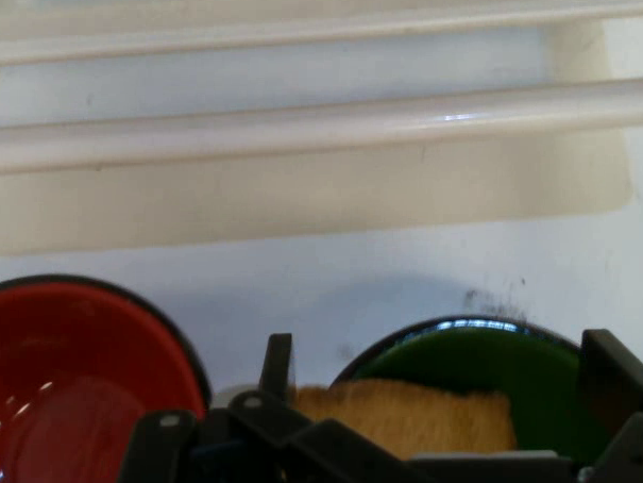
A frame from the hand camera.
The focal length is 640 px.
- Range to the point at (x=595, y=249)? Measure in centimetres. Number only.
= 35.1
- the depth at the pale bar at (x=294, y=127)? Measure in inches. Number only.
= 10.5
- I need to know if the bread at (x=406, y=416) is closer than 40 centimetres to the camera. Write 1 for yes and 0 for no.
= 1
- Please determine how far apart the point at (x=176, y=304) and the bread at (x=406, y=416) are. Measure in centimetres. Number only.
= 14.7
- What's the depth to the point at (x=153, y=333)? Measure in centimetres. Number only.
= 28.3
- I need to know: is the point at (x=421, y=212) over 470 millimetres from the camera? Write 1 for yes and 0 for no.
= 0
